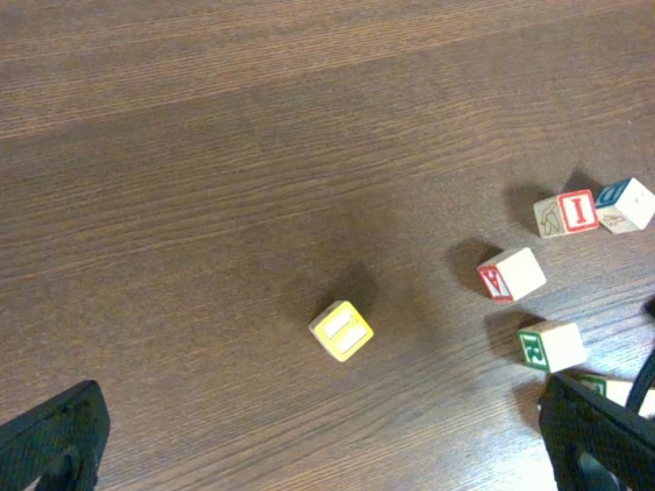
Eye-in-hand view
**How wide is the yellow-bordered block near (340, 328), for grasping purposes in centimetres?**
roughly 3.1 centimeters

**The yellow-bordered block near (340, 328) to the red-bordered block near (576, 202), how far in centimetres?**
Close to 20.4 centimeters.

